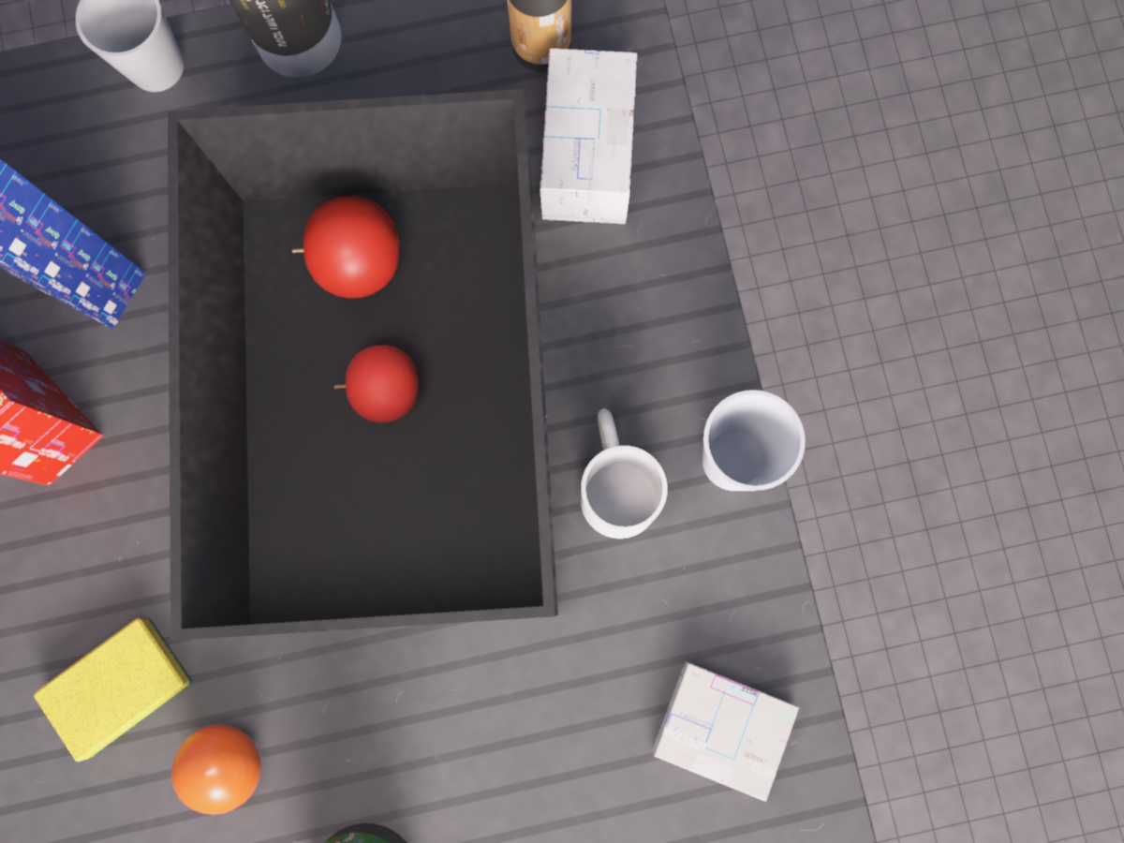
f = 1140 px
Question: Length of the straight line joining the cup located at 752,442 and the point at 493,80?
Answer: 15.5 inches.

Question: Can you tell how far the box located at 588,136 is from the camera?
Answer: 36.4 inches.

Question: Estimate the distance between the camera and the ball located at 216,769.
Answer: 33.7 inches.

